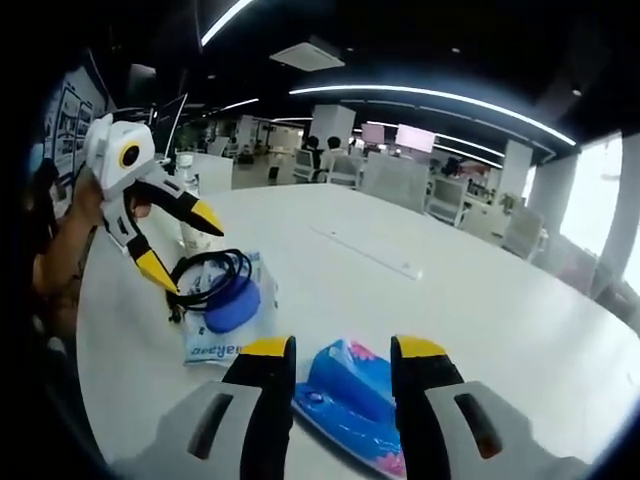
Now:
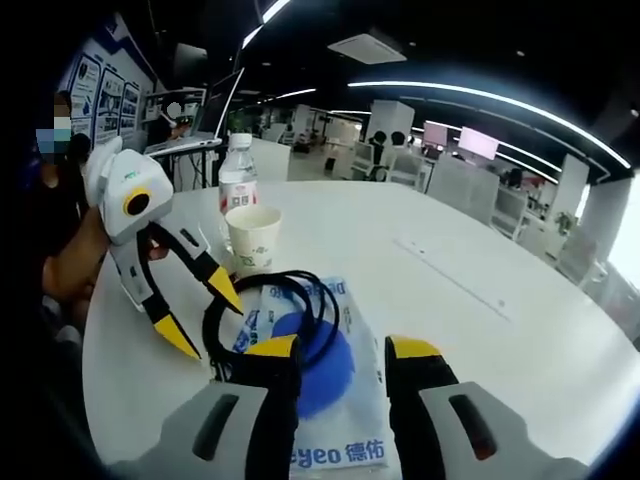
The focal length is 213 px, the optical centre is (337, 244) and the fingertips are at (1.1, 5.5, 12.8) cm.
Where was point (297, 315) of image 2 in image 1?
[223, 274]
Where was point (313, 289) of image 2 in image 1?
[237, 259]
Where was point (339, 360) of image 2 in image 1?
[249, 301]
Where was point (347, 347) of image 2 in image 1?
[256, 292]
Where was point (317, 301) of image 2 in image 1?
[238, 264]
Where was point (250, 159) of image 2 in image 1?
[194, 175]
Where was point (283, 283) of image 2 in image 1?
[218, 257]
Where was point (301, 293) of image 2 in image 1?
[229, 261]
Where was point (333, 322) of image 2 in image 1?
[248, 276]
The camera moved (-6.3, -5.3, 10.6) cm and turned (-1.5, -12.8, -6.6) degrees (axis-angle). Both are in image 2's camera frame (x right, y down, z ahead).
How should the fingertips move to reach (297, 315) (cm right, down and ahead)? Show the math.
Same point in image 1: (223, 274)
Lens distortion: significant, but it mostly cancels in the depth
With the camera's turn undone = (223, 274) rotated by (1.5, 12.8, 6.6) degrees = (277, 256)
Parallax in y = 256 - 315 = -59 px
Pixels from centre = 256 - 244 = 12 px
Depth = (focal length × move down - pixels from centre × move ahead) / parallax = (213 × (-5.3) - 12 × 10.6) / (-59) = (-1128.9 - 127.2) / (-59) = -1256.1 / (-59) = 21.3 cm
Right of the camera ≈ -4.3 cm
Down from the camera ≈ 7.6 cm
Offset = (right, down, depth) - fingertips = (-4.3, 7.6, 21.3) - (1.1, 5.5, 12.8) = (-5.4, 2.1, 8.5) cm
Between the fingers? no
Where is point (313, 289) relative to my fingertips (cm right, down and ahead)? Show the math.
Same point in image 1: (237, 259)
Lens distortion: small
With the camera's turn undone = (237, 259) rotated by (1.5, 12.8, 6.6) degrees = (290, 244)
Parallax in y = 244 - 289 = -45 px
Pixels from centre = 244 - 244 = 0 px
Depth = (focal length × move down - pixels from centre × move ahead) / parallax = (213 × (-5.3) - 0 × 10.6) / (-45) = (-1128.9 - 0) / (-45) = -1128.9 / (-45) = 25.1 cm
Right of the camera ≈ -2.9 cm
Down from the camera ≈ 5.5 cm
Offset = (right, down, depth) - fingertips = (-2.9, 5.5, 25.1) - (1.1, 5.5, 12.8) = (-4.0, 0.0, 12.3) cm
Between the fingers? no
